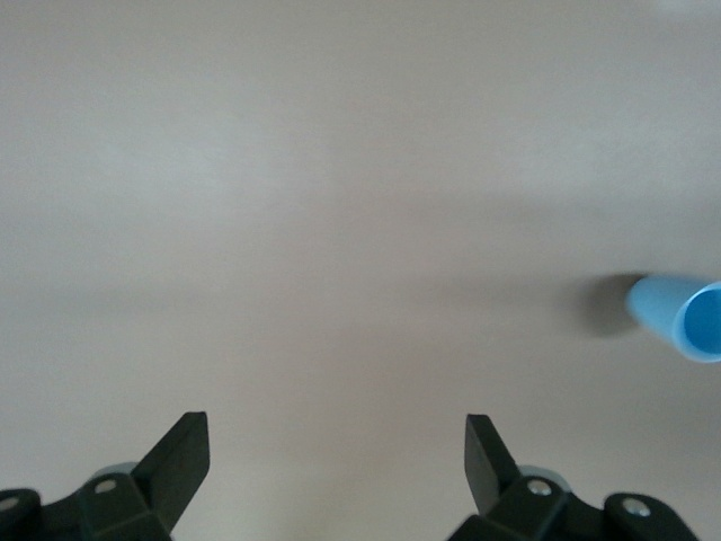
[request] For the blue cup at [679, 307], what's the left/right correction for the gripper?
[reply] 329 mm right.
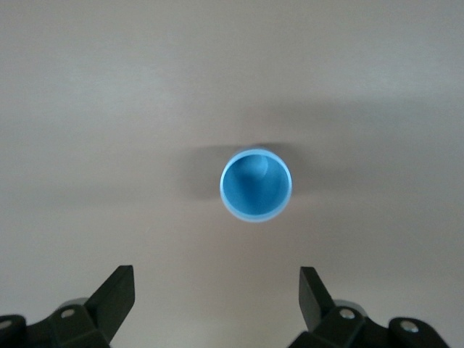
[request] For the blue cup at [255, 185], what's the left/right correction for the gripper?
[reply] 40 mm right.
